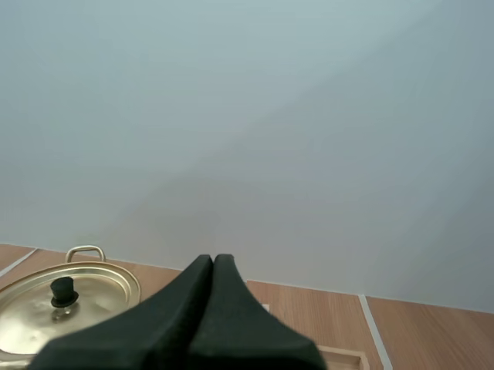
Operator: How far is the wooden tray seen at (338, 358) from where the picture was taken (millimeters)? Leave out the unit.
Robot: 369
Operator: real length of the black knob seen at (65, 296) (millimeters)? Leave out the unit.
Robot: 33
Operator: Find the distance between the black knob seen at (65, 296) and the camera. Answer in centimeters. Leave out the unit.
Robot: 33.4
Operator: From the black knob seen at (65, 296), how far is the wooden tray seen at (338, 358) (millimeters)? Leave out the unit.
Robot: 332
